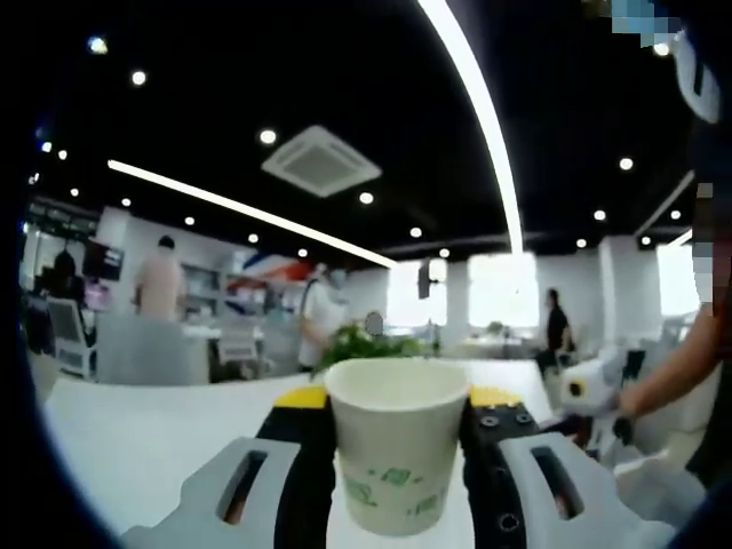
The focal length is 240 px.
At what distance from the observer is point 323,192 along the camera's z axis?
2660 millimetres

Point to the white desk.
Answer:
(136,440)

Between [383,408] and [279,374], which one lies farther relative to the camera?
[279,374]

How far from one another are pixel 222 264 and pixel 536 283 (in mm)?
6798

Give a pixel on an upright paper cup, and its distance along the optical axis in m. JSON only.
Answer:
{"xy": [399, 445], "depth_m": 0.075}

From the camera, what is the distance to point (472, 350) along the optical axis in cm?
311.4

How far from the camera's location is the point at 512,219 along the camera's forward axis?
3.177m

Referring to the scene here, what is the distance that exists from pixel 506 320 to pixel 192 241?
22.444ft

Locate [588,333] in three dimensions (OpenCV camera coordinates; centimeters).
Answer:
(418.1, 110.5, 381.9)

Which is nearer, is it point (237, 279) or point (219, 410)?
point (219, 410)

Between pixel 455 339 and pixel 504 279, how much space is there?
5.741 ft

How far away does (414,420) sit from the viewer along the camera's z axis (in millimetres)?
74

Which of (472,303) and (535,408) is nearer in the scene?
(535,408)

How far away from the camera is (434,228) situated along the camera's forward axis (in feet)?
15.242

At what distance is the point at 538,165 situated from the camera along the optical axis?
2.343m

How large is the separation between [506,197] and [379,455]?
10.113ft

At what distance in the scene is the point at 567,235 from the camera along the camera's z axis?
3.813m

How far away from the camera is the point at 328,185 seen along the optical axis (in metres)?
2.503

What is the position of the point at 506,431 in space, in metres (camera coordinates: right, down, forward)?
(0.039, 0.051, 0.064)
